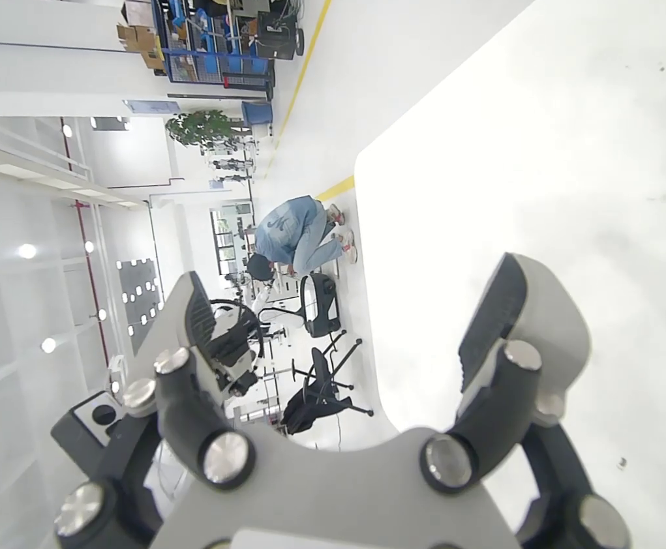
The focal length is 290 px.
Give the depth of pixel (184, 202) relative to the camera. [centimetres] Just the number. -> 638.6
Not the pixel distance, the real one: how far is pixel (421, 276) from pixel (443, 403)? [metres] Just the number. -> 0.194
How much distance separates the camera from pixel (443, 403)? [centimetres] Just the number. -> 45.1
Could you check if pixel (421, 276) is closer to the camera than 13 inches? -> No.
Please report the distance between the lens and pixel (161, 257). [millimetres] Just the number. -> 6421
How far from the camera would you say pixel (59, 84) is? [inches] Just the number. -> 153.2
